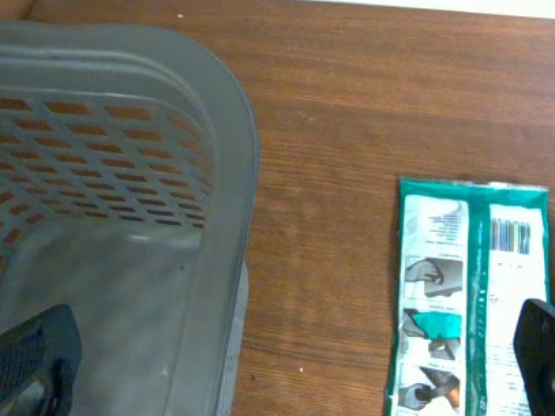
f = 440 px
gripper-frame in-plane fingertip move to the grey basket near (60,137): Left: 148 mm, then down: 29 mm.
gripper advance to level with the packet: 288 mm.
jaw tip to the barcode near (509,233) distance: 379 mm.
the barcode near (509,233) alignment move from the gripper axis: Right: 198 mm, then down: 164 mm.
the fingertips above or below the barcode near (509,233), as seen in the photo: Below.
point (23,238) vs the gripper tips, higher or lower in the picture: Higher.
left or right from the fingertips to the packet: Right.
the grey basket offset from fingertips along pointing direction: 184 mm.
